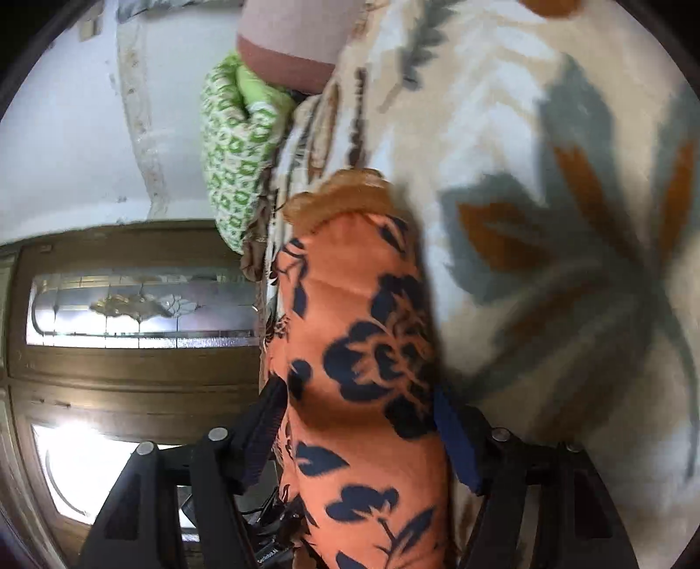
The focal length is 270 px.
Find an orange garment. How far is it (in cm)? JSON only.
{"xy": [361, 449], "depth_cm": 9.8}
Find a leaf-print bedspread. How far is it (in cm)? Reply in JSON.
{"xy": [533, 133], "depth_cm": 7.3}
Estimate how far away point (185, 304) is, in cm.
102.8
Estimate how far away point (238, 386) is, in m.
1.040
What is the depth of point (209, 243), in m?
1.128
